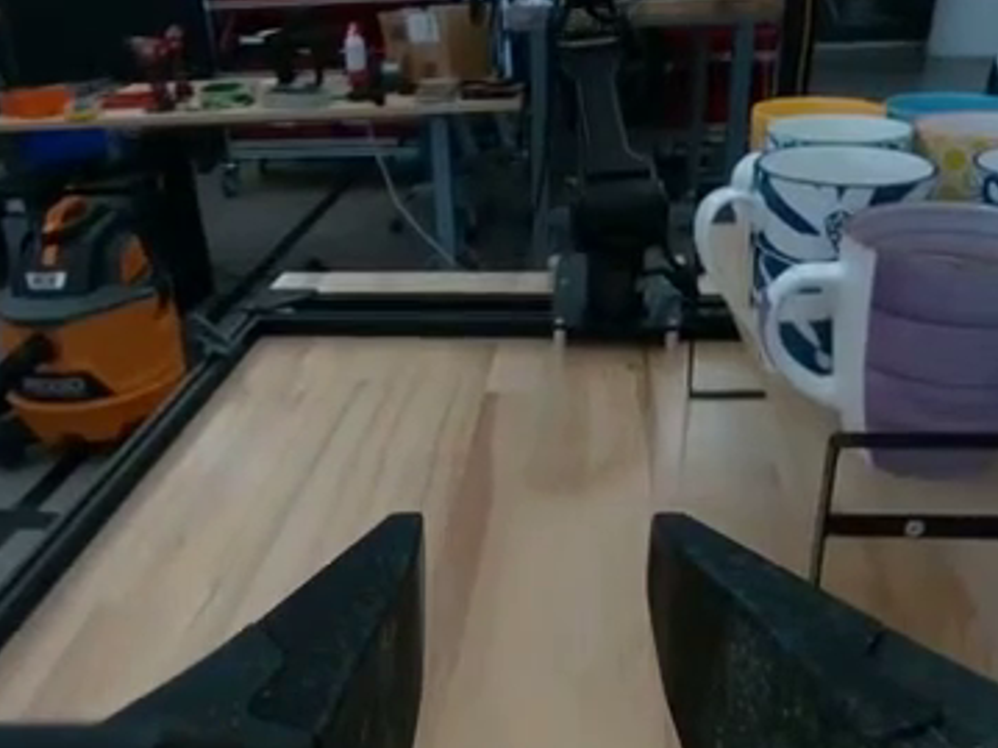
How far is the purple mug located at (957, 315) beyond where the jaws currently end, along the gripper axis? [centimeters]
23.2
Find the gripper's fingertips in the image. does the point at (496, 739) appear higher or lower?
lower
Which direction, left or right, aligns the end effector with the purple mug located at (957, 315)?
right
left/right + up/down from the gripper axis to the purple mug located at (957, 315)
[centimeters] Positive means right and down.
(17.2, 2.7)
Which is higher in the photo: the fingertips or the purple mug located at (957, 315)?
the purple mug located at (957, 315)
